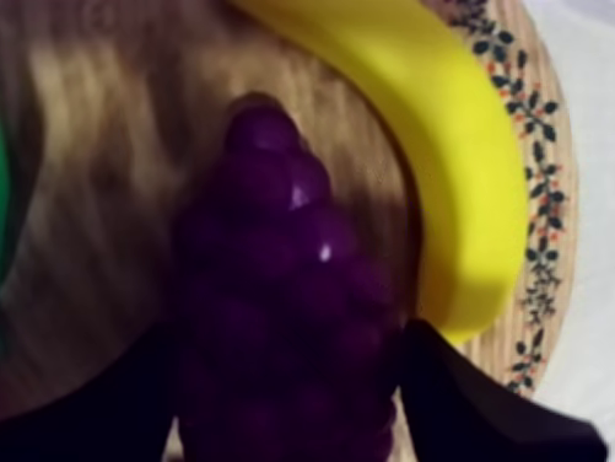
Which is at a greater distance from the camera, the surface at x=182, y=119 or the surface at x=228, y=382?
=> surface at x=182, y=119
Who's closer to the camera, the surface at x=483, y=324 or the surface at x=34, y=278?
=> surface at x=34, y=278
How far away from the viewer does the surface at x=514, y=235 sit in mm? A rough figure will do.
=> 135
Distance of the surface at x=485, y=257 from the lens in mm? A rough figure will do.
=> 135
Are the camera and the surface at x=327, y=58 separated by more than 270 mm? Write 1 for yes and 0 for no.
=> 0
